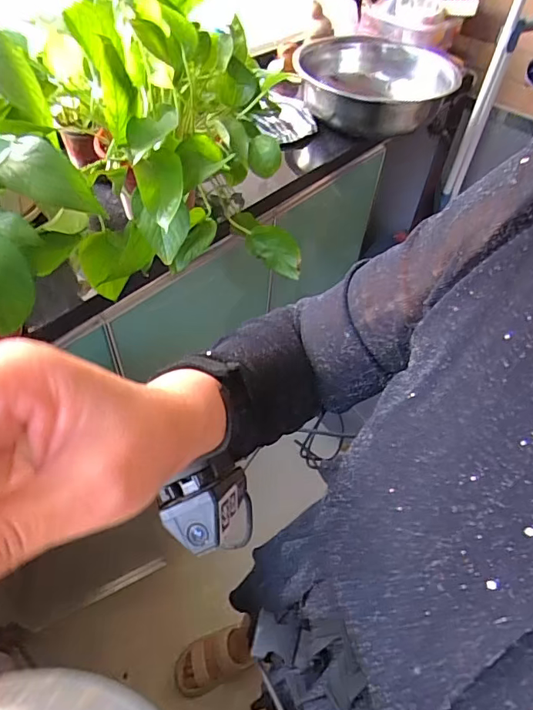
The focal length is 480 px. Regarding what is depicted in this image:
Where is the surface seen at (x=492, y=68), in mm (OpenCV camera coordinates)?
(557, -705, 1189)

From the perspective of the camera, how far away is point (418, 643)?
0.735 feet

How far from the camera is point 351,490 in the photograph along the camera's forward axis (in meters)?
0.28

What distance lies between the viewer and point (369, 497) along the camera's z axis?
26.2 cm

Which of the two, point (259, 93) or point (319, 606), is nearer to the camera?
point (319, 606)

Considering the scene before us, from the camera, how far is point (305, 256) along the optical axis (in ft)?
5.06

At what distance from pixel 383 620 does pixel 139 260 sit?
0.47 metres

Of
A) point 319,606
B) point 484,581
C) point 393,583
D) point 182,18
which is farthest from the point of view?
point 182,18

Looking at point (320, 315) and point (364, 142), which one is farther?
point (364, 142)

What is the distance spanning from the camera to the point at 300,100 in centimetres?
102.9

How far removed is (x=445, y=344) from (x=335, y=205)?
49.95 inches

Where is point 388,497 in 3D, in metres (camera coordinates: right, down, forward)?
(0.064, 0.075, 0.252)

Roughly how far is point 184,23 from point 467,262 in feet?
1.54

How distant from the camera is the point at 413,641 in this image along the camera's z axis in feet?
0.74

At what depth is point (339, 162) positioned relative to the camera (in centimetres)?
101.4

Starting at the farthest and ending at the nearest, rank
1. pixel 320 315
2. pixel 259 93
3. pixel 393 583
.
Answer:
pixel 259 93, pixel 320 315, pixel 393 583

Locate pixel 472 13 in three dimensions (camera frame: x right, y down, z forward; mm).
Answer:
(504, -836, 1180)

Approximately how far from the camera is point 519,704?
0.20 m

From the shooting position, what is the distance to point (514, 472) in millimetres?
212

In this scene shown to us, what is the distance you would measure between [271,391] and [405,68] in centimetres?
104.8

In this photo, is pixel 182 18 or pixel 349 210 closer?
pixel 182 18

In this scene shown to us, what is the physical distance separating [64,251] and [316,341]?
1.147 feet

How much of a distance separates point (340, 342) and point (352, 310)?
0.084ft
